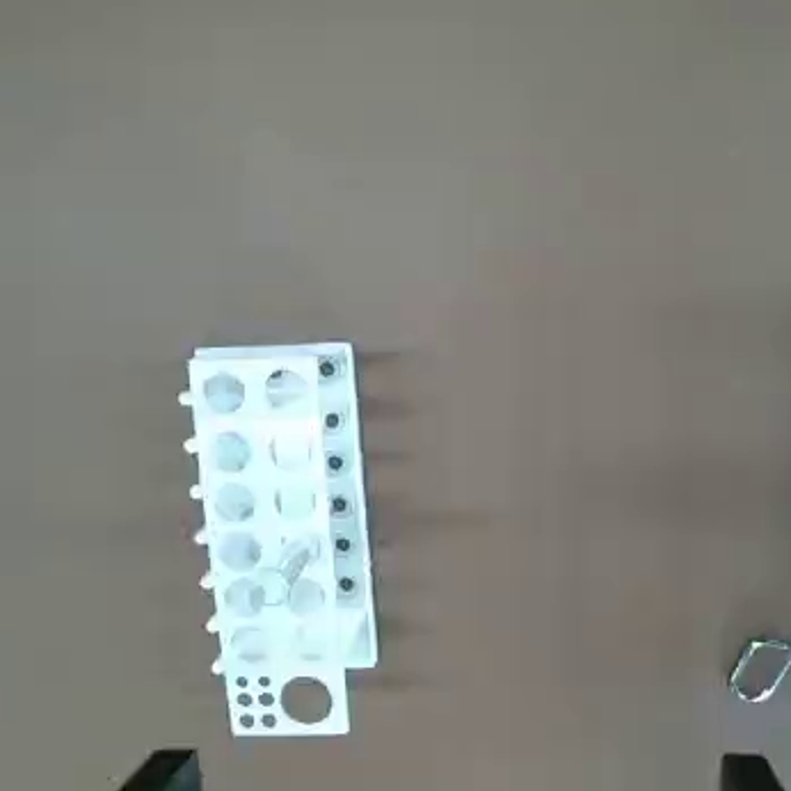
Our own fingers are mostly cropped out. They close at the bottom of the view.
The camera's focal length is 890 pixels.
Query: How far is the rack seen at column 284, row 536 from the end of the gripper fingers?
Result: roughly 361 millimeters
